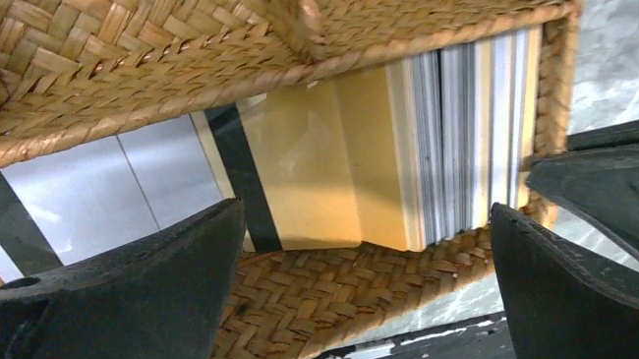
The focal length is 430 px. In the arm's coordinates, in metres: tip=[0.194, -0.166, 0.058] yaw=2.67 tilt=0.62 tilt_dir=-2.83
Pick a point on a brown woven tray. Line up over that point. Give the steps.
Brown woven tray: at (164, 89)
Going straight down, the gripper lands at: (344, 184)
Offset right in the image ≈ -0.055 m
Offset up in the image ≈ 0.050 m
Image right, in the arm's axes = (cos(yaw), sin(yaw)) = (cos(2.67), sin(2.67)) = (-0.891, 0.454)
Image up, in the arm's axes = (-sin(yaw), cos(yaw)) = (-0.454, -0.891)
Move = offset right * image right + offset up * image up = -0.055 * (-0.891, 0.454) + 0.050 * (-0.454, -0.891) = (0.026, -0.070) m
Goal = tip + move = (0.194, -0.166) + (0.026, -0.070) = (0.220, -0.236) m
Length of the move = sqrt(0.026^2 + (-0.070)^2) = 0.075 m
Lined up already (within 0.02 m)? 0.075 >= 0.02, so no
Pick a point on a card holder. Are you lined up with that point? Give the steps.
Card holder: at (303, 158)
Going straight down, the gripper lands at: (344, 184)
Offset right in the image ≈ -0.012 m
Offset up in the image ≈ 0.008 m
Image right, in the arm's axes = (cos(yaw), sin(yaw)) = (cos(2.67), sin(2.67)) = (-0.891, 0.454)
Image up, in the arm's axes = (-sin(yaw), cos(yaw)) = (-0.454, -0.891)
Move = offset right * image right + offset up * image up = -0.012 * (-0.891, 0.454) + 0.008 * (-0.454, -0.891) = (0.007, -0.013) m
Goal = tip + move = (0.194, -0.166) + (0.007, -0.013) = (0.201, -0.179) m
Length of the move = sqrt(0.007^2 + (-0.013)^2) = 0.015 m
Lined up (within 0.02 m)? 0.015 < 0.02, so yes
